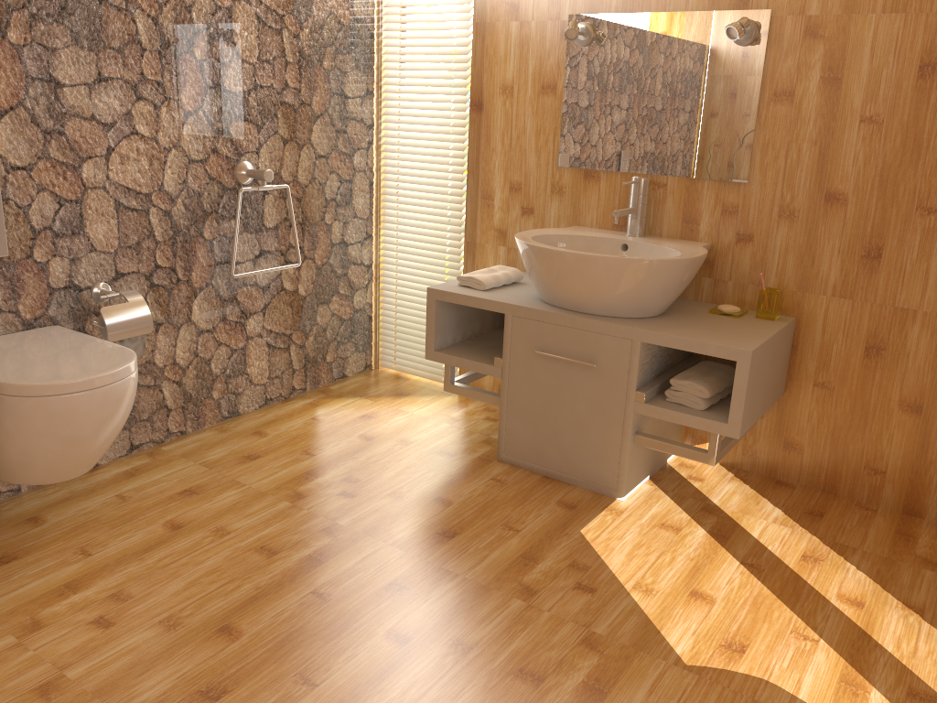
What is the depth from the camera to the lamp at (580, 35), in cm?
279.2
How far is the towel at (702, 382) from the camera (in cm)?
253.6
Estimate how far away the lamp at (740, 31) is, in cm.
249.3
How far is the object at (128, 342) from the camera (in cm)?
250.9
